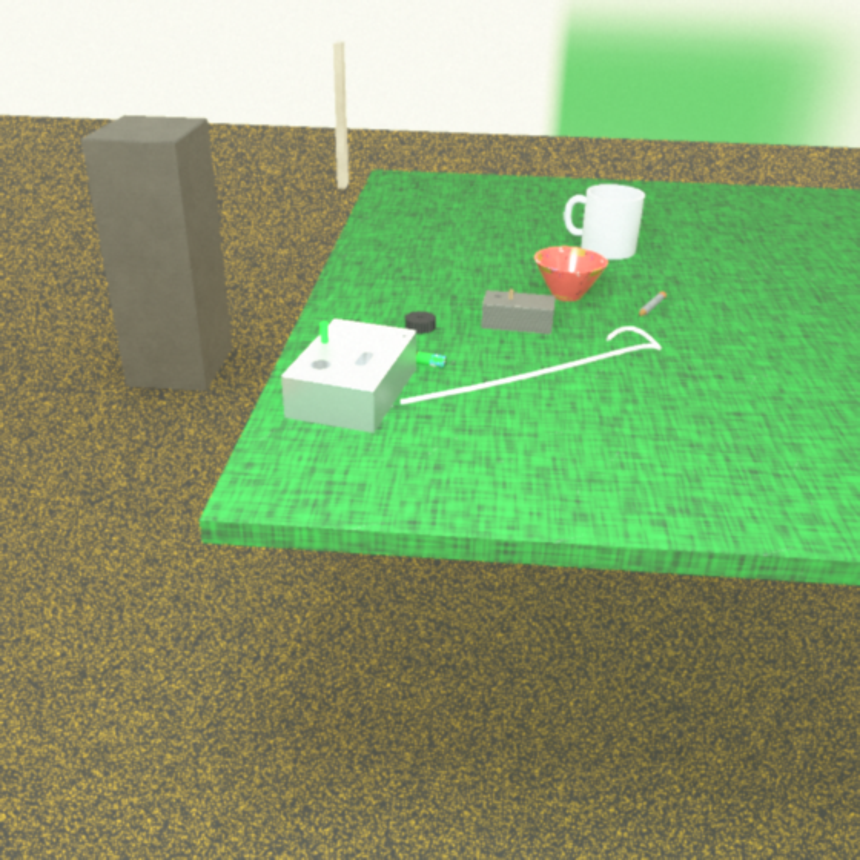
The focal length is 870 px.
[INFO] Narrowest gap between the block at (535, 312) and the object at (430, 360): 11.8 centimeters
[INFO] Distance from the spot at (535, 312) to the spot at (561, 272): 9.4 centimeters
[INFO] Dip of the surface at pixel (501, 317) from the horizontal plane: 90 degrees
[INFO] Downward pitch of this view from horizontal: 31 degrees
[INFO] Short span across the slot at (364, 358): 1.5 centimeters
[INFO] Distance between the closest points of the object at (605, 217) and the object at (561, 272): 12.3 centimeters
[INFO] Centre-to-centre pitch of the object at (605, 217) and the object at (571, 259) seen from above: 21.7 centimeters
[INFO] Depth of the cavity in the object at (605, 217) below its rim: 8.6 centimeters
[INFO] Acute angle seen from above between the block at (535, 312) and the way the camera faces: 81 degrees
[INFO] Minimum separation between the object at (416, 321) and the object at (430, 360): 7.0 centimeters
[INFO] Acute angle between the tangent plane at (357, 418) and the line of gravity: 0 degrees
